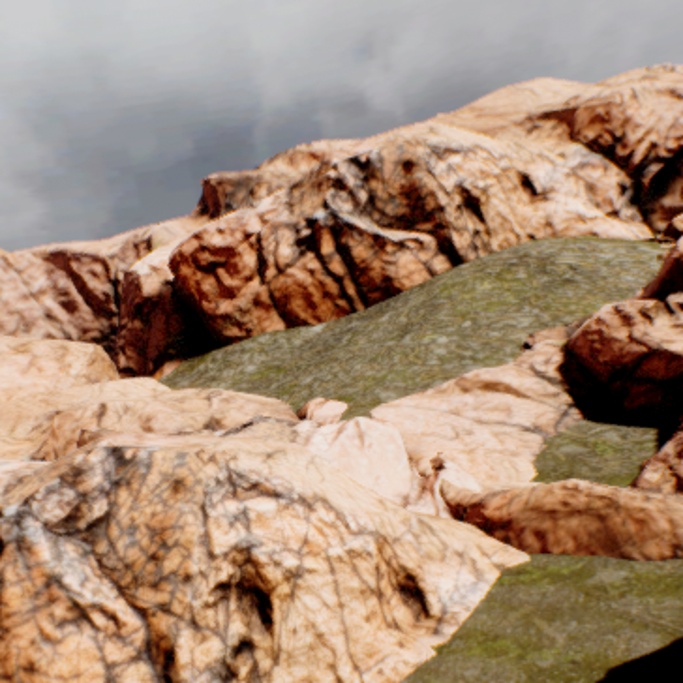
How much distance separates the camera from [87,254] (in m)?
75.0

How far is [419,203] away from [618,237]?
20.1 metres

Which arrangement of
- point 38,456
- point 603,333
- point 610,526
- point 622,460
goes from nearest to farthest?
point 610,526
point 622,460
point 603,333
point 38,456

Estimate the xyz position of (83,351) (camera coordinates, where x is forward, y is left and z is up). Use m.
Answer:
(46.40, 20.79, -0.89)

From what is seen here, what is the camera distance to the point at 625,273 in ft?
149

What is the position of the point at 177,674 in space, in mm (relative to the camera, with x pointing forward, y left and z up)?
(10985, 3287, -6676)

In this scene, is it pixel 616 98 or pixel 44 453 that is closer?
pixel 44 453

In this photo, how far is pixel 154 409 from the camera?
29.6m

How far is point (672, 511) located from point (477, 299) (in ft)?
94.9

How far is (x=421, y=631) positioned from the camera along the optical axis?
14504mm

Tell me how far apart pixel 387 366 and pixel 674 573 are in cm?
2290

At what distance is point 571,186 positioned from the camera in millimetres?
64382

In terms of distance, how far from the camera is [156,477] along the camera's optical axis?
45.6 feet

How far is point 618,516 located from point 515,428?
9673mm

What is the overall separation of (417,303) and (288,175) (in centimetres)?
3428

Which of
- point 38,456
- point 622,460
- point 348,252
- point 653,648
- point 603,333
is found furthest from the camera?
point 348,252

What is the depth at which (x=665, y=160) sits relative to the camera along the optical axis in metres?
65.3

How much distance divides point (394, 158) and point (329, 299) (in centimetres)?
1354

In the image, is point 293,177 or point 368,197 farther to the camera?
point 293,177

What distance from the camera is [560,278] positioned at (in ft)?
148

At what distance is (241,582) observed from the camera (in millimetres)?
12485

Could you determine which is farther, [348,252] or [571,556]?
[348,252]

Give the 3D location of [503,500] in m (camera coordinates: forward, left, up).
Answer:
(18.59, -4.89, -4.94)
